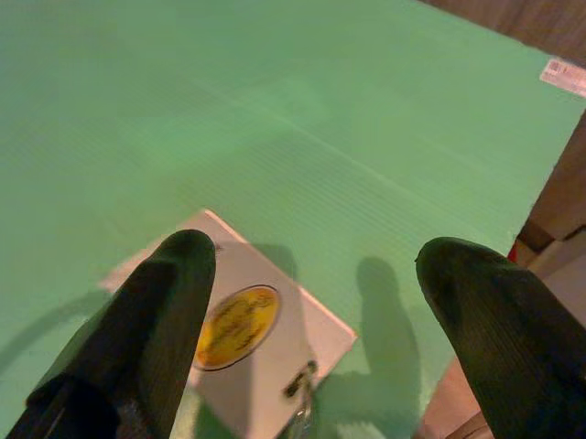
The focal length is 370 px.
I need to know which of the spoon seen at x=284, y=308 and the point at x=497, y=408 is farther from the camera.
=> Spoon not found
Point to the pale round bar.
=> Not in view
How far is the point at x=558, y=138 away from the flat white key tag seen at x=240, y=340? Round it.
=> 0.19 m
